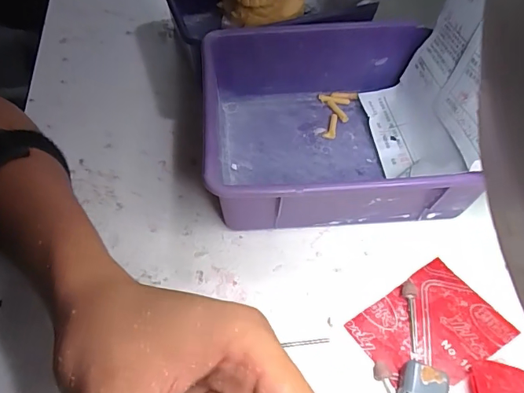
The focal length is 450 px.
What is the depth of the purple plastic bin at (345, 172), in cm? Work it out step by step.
Edges: (203, 176), (482, 176)
Physical size ≈ 20.7 cm
Size in the image = 482 - 203 = 279 px
Depth = focal length * physical size / size in the image = 450 * 20.7 / 279 = 33.4 cm
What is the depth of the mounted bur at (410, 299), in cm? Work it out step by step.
Edges: (409, 280), (411, 359)
Physical size ≈ 4.7 cm
Size in the image = sqrt((411 - 409)^2 + (359 - 280)^2) = 79 px
Depth = focal length * physical size / size in the image = 450 * 4.7 / 79 = 26.8 cm
